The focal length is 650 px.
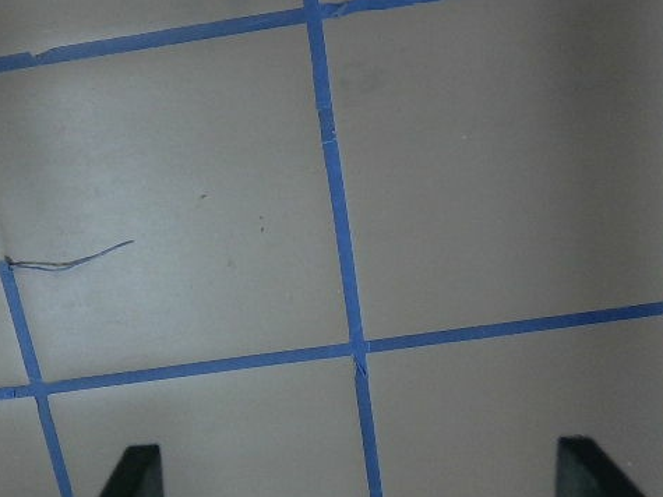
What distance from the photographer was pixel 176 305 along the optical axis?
477 mm

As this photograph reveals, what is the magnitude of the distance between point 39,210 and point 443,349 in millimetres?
310

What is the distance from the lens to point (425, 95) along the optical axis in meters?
0.437

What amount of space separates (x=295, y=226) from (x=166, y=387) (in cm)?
16.1

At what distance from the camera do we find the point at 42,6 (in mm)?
416

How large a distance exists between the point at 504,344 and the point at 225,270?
0.213m

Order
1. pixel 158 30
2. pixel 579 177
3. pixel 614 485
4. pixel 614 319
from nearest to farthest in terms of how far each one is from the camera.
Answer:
pixel 614 485
pixel 158 30
pixel 579 177
pixel 614 319

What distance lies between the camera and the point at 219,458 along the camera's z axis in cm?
51.3

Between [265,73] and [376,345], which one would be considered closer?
[265,73]

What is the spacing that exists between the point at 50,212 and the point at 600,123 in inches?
15.25

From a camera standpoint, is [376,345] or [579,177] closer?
[579,177]

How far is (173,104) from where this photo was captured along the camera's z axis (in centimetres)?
43.5

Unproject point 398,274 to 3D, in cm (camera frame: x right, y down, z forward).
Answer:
(4.8, 1.9, 47.3)

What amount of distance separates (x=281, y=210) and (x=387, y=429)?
19.1cm

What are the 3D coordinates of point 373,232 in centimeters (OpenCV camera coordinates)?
(3.0, -1.2, 46.4)

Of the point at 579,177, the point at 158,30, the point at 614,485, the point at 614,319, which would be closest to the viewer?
the point at 614,485

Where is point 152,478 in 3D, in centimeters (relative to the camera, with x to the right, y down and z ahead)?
(-3.8, 4.8, 13.8)

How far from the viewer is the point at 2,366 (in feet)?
1.601

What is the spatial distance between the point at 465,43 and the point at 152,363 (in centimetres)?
32.1

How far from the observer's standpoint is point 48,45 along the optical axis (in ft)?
1.388

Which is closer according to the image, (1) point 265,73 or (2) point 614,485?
(2) point 614,485

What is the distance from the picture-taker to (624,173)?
455 mm

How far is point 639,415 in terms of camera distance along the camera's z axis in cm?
50.8
